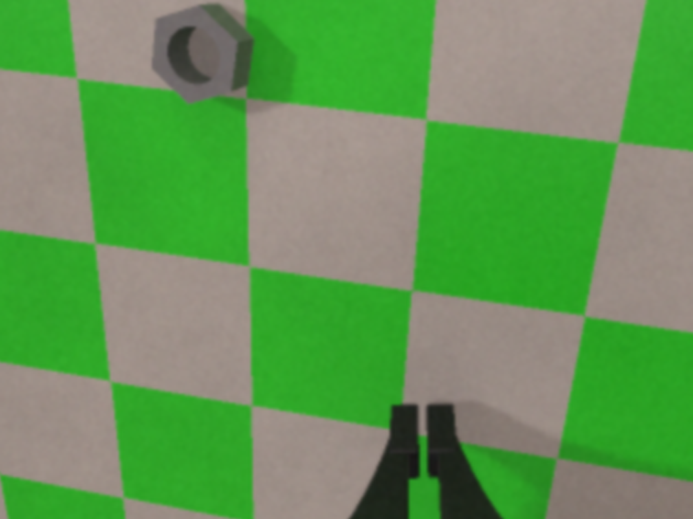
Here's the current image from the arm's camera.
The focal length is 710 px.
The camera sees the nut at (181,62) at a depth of 14.4 cm.
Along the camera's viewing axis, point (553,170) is 13.5 cm out.
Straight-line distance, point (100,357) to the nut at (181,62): 7.9 cm.
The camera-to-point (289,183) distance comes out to 15.1 cm.
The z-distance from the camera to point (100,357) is 18.3 cm.
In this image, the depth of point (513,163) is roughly 13.7 cm.
